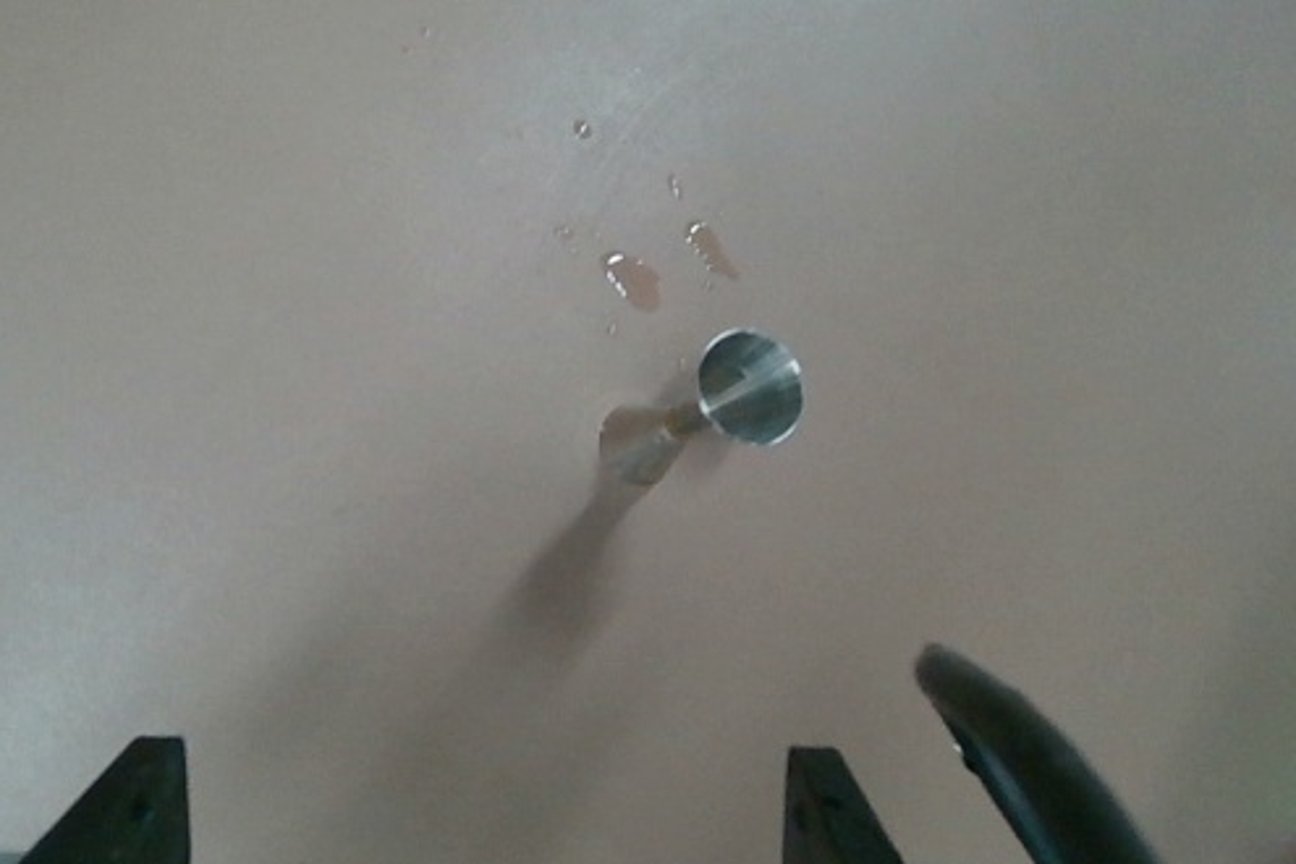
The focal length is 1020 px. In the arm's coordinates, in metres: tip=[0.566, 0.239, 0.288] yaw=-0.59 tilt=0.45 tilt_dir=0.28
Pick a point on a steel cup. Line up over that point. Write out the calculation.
Steel cup: pixel (726, 404)
Where the gripper would land: (330, 720)
Error right in the image ≈ 0.151 m
Error up in the image ≈ 0.126 m
Image right, in the arm's axes = (cos(yaw), sin(yaw)) = (cos(-0.59), sin(-0.59)) = (0.831, -0.556)
Image up, in the arm's axes = (-sin(yaw), cos(yaw)) = (0.556, 0.831)
Move = error right · image right + error up · image up = 0.151 · (0.831, -0.556) + 0.126 · (0.556, 0.831) = (0.196, 0.021) m
Target = tip + move = (0.566, 0.239) + (0.196, 0.021) = (0.762, 0.260) m
Length of the move = √(0.196² + 0.021²) = 0.197 m
Already lined up (within 0.02 m)? 0.197 ≥ 0.02, so no
